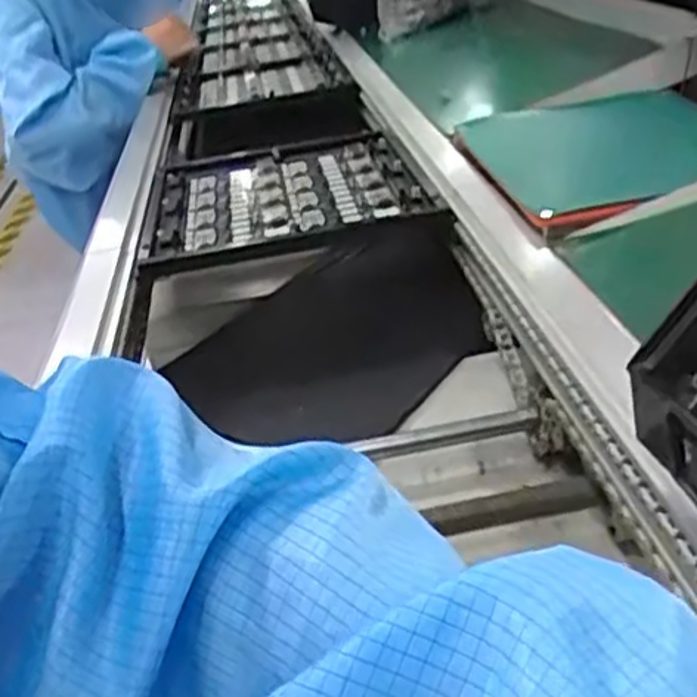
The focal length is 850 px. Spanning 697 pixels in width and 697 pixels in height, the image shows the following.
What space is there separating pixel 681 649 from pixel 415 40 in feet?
4.819

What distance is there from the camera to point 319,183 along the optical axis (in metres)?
0.891

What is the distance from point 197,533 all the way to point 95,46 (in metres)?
1.342

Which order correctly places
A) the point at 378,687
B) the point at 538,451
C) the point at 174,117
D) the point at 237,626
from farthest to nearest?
the point at 174,117
the point at 538,451
the point at 237,626
the point at 378,687

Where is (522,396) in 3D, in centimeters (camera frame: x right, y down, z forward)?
(13.3, 3.7, 64.7)

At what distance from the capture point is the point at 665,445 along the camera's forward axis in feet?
1.107

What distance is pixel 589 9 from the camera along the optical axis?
1.289 metres

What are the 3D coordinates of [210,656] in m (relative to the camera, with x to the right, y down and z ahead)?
(-0.043, 0.095, 0.263)

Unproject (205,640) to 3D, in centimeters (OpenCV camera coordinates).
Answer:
(-4.4, 9.0, 26.2)

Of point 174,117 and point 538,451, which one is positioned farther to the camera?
point 174,117

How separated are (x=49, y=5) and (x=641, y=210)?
1.125 meters

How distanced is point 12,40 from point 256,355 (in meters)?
0.763

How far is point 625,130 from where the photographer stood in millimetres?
903

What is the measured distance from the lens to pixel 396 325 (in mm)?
846

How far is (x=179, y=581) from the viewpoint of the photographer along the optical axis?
0.249m

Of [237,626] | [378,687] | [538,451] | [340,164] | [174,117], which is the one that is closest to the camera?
[378,687]

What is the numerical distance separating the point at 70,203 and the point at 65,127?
16.7 centimetres

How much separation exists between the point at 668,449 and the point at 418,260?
488 mm

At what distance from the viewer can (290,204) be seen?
848 millimetres

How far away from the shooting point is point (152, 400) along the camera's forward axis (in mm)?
302

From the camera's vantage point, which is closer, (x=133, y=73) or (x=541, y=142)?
(x=541, y=142)

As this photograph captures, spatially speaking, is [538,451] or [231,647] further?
[538,451]

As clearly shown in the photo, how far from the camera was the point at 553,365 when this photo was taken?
518mm
